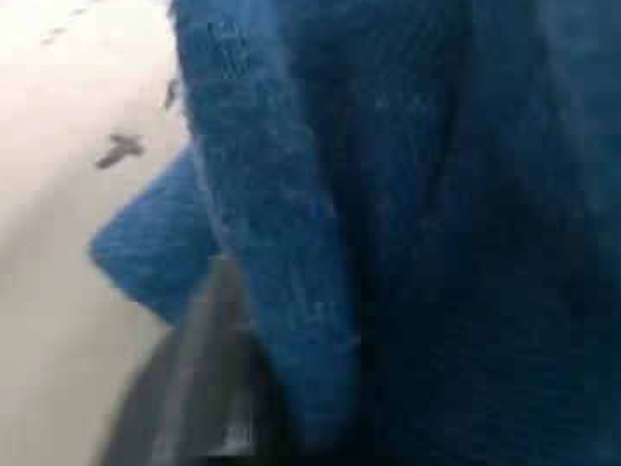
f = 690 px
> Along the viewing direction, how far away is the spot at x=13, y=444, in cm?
It's about 10.0 cm away.
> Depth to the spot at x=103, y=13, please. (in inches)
Roughly 5.5 in from the viewpoint.
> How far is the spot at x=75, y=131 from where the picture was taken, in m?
About 0.125 m.
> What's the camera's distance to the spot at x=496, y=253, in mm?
It's roughly 65 mm from the lens.
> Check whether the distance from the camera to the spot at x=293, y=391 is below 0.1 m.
yep
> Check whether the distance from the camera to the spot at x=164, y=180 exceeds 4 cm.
yep
